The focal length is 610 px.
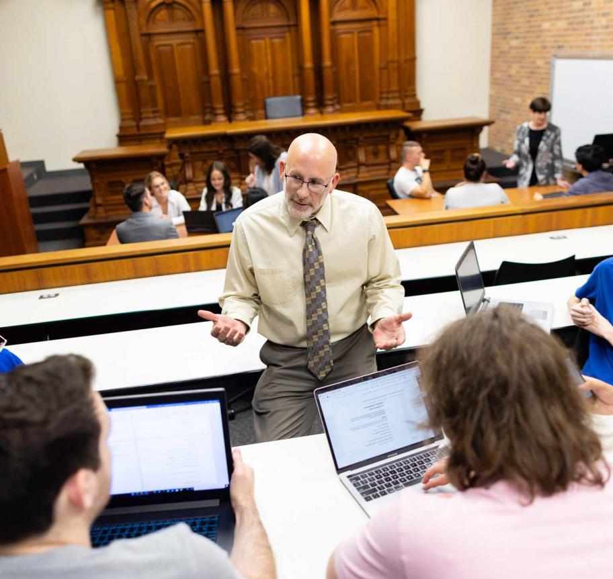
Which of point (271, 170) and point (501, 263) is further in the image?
point (271, 170)

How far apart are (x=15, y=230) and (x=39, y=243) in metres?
1.66

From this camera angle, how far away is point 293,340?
2.15m

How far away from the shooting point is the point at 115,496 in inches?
55.7

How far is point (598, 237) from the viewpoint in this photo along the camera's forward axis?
11.5ft

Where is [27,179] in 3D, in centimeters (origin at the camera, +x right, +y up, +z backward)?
(-341, 135, -748)

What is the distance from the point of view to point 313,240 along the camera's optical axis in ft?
6.89

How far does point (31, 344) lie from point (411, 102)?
6901 mm

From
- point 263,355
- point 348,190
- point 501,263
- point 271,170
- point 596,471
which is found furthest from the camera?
point 348,190

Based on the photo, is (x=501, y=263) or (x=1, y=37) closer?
(x=501, y=263)

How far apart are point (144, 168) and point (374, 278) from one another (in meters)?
4.82

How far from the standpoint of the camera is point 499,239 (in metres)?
3.65

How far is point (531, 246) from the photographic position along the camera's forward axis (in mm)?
3459

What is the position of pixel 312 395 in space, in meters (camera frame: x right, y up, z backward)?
(0.02, -0.37, -2.15)

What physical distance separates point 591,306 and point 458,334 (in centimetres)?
142

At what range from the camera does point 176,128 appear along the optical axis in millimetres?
7566

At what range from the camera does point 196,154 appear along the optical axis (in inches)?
275

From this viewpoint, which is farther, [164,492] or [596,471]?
[164,492]

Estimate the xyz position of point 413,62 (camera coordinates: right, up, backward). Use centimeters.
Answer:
(144, 305, -822)

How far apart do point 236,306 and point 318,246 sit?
35 cm

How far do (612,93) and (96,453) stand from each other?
6.80m

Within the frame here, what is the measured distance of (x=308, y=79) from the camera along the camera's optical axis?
799 centimetres

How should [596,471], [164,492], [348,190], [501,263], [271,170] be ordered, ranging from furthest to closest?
[348,190]
[271,170]
[501,263]
[164,492]
[596,471]
